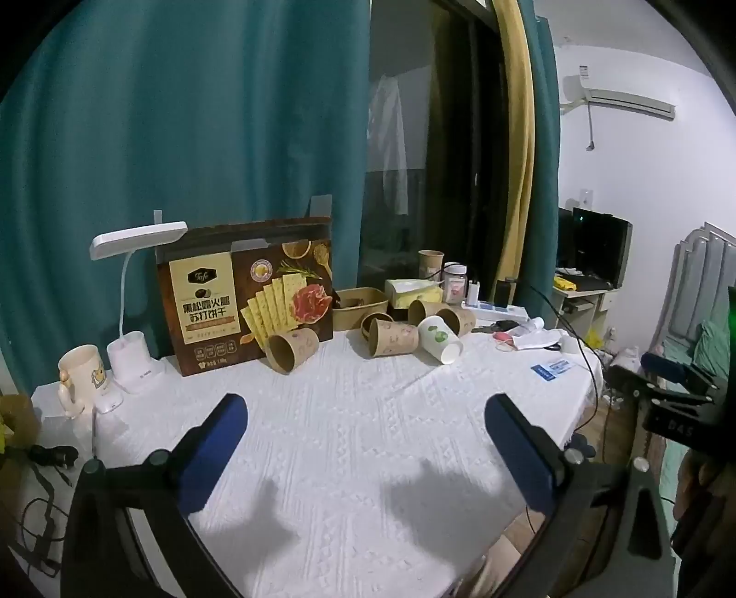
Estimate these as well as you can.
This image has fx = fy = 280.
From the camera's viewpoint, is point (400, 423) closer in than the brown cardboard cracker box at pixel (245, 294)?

Yes.

